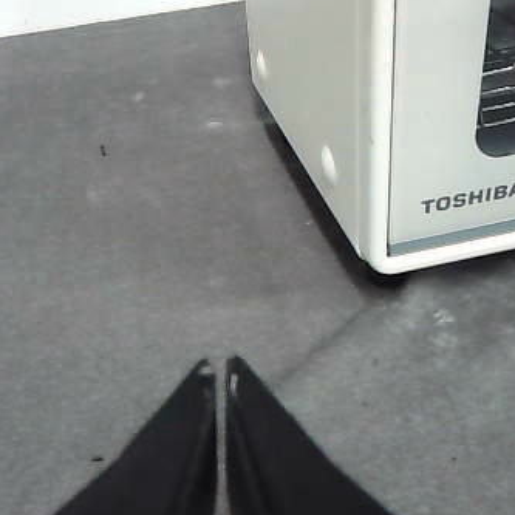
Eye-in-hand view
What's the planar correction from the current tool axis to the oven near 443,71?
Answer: Move 7.6 cm to the right and 3.2 cm up.
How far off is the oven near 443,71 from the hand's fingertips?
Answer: That's about 15.1 cm.
